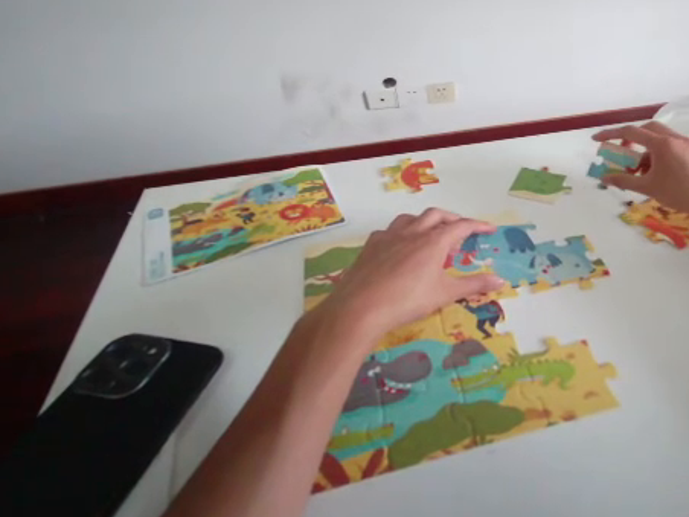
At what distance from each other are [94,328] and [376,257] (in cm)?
25.5

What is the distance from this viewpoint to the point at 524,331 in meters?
0.384

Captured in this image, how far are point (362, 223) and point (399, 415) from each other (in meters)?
0.219

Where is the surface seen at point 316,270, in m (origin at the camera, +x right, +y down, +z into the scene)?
(-0.021, 0.012, 0.480)

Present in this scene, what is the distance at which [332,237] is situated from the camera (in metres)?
0.497

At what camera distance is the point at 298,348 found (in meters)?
0.344

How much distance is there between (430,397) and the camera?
1.239ft

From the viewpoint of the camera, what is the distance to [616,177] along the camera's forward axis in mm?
417

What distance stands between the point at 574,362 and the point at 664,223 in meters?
0.193

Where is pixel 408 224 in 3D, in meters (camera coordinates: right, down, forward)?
(0.054, -0.037, 0.425)

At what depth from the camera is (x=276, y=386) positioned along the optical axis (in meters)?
0.339

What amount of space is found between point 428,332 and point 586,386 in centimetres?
12.7

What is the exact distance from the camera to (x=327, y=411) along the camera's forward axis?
33.3 cm

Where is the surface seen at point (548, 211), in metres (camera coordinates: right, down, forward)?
(0.200, -0.054, 0.450)

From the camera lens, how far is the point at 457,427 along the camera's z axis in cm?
36.2

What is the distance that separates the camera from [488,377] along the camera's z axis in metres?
0.373

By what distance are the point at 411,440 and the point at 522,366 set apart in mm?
93

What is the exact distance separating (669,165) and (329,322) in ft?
1.054
